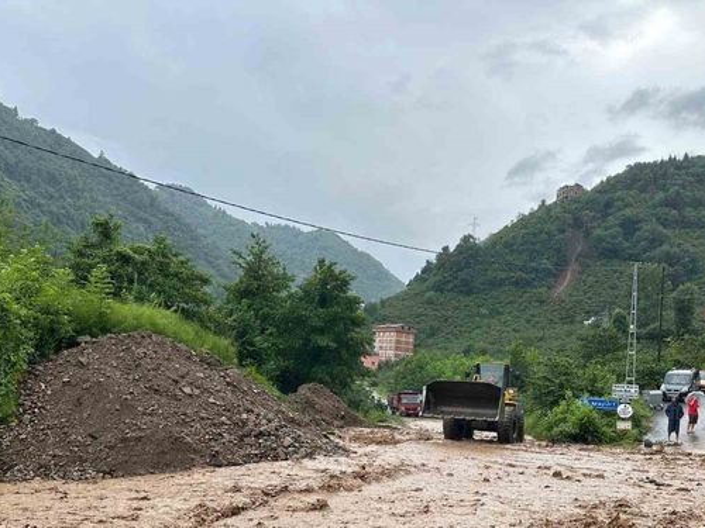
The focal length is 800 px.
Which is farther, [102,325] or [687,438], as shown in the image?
[687,438]

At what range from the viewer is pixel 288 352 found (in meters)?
35.7

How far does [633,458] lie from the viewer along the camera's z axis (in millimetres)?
20696

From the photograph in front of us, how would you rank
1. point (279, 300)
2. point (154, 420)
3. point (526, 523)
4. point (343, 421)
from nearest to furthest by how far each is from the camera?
point (526, 523)
point (154, 420)
point (343, 421)
point (279, 300)

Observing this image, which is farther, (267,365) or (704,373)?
(704,373)

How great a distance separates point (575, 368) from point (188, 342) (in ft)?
62.6

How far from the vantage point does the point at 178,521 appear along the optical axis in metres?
8.77

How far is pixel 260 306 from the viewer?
35.8 m

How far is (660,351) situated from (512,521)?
5572cm

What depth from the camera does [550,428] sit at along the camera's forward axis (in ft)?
92.9

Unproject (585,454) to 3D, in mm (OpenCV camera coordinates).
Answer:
(6349, 5180, 21795)

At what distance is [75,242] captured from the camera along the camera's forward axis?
105 ft

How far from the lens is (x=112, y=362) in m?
15.3

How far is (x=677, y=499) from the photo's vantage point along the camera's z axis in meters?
12.2

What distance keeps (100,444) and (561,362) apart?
23975 millimetres

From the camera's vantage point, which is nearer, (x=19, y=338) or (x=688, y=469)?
(x=19, y=338)

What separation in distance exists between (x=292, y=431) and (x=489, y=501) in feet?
20.1

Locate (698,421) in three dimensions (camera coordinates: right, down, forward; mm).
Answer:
(14224, 6491, 32894)

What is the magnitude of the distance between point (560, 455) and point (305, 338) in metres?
16.7

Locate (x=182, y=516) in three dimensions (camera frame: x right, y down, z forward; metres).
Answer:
(-1.92, 2.86, 9.09)

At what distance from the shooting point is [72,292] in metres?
16.7

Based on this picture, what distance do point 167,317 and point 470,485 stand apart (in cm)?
988

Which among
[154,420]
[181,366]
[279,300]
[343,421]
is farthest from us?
[279,300]
